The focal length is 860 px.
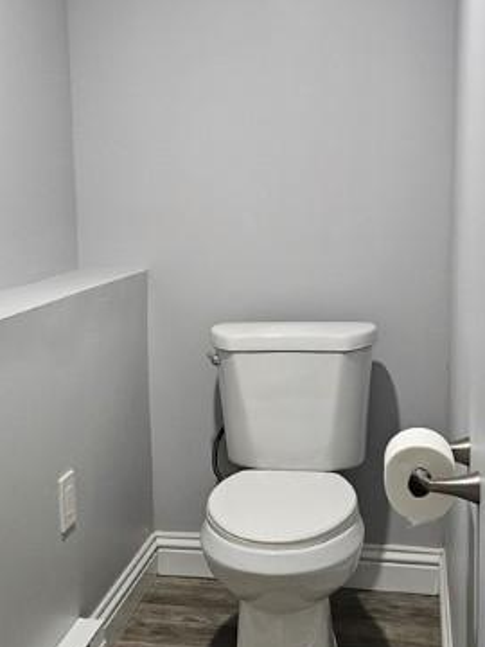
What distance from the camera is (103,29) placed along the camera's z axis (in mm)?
2667

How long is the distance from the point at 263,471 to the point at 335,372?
13.5 inches

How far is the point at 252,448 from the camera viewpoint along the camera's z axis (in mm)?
2489

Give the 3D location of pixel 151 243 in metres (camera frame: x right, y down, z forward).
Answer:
(-0.29, -0.26, 2.75)

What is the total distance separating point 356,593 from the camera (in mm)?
2720

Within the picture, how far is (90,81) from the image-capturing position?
270 cm

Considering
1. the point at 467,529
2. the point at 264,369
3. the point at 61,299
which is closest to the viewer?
the point at 467,529

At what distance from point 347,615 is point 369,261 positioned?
3.46 ft

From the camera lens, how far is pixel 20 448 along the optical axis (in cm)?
187

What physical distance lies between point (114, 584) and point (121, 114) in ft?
4.72

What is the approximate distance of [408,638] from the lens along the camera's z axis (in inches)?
96.3

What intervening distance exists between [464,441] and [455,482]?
35 cm

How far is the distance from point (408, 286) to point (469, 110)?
877 mm

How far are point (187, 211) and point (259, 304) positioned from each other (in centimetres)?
37

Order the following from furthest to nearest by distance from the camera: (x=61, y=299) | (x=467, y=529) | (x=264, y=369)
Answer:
1. (x=264, y=369)
2. (x=61, y=299)
3. (x=467, y=529)

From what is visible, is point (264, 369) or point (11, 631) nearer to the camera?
point (11, 631)

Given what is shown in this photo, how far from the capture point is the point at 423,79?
2526 millimetres

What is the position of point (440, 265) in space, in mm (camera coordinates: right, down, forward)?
(591, -176, 2592)

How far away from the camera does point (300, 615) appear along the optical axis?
80.8 inches

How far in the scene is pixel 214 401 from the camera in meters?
2.78

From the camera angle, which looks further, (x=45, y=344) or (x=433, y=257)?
(x=433, y=257)

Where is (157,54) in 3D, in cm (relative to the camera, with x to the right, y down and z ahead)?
(-27, -84, 265)

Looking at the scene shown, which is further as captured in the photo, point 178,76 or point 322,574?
point 178,76
